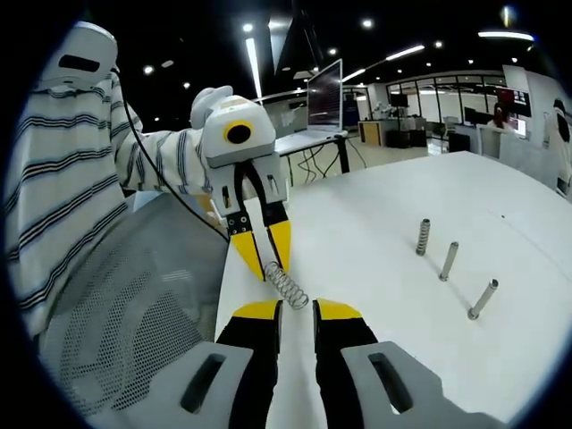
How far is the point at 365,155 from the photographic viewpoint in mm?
3697

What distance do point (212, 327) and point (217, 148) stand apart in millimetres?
257

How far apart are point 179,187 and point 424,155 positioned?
4.246 m

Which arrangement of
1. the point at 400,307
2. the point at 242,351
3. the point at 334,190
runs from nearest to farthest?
the point at 242,351 → the point at 400,307 → the point at 334,190

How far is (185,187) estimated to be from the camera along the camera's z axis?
0.287 metres

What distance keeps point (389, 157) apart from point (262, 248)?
147.78 inches

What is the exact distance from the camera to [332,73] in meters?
0.468

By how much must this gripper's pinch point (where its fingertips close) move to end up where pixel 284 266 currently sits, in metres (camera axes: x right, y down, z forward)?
(-0.012, -0.018, 0.040)

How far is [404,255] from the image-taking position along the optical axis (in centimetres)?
24.9

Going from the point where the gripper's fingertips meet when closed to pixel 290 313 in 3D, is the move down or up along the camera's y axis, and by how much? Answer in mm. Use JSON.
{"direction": "down", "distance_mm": 57}

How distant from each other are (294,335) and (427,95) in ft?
21.038

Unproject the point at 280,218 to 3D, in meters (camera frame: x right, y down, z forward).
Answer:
(-0.013, 0.001, 0.178)

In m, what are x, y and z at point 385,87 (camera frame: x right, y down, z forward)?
(3.010, -4.287, 4.561)

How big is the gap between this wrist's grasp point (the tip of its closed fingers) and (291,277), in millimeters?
147

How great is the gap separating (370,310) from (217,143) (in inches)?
9.57

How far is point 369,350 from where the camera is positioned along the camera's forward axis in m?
0.053

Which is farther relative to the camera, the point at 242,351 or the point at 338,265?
the point at 338,265

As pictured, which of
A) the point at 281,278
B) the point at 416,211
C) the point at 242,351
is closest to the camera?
the point at 242,351

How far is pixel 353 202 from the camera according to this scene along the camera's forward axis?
17.27 inches

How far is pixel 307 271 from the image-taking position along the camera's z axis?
27.5 cm

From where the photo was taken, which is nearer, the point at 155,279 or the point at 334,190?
the point at 155,279

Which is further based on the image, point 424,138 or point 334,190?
point 424,138

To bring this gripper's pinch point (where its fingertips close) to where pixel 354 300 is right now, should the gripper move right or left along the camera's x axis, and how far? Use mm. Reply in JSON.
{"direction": "right", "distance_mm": 71}

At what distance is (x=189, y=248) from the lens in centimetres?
31.4

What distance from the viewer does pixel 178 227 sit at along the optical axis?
1.014 feet

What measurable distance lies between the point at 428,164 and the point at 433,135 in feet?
16.222

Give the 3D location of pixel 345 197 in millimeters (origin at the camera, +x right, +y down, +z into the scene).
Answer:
(132, -54, 471)
